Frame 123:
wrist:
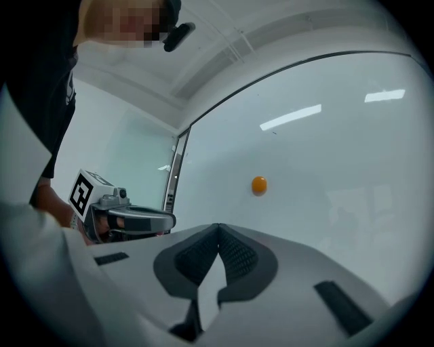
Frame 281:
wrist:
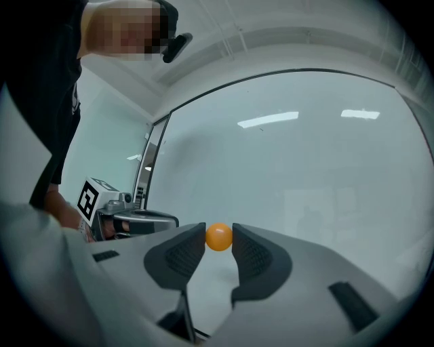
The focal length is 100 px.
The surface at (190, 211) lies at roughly 251 mm from the camera.
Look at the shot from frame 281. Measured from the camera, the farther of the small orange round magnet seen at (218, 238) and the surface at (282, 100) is the surface at (282, 100).
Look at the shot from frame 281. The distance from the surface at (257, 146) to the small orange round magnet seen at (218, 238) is 197 mm.
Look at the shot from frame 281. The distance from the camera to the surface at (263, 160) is 202 mm.
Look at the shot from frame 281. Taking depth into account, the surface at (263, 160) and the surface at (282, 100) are 193 mm apart.
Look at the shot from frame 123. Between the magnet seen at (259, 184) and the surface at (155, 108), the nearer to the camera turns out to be the magnet seen at (259, 184).
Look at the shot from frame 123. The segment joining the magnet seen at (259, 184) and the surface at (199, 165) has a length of 240 mm.
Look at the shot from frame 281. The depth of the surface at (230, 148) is 248 mm.
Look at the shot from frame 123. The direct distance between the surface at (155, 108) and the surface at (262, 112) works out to 2214 mm.
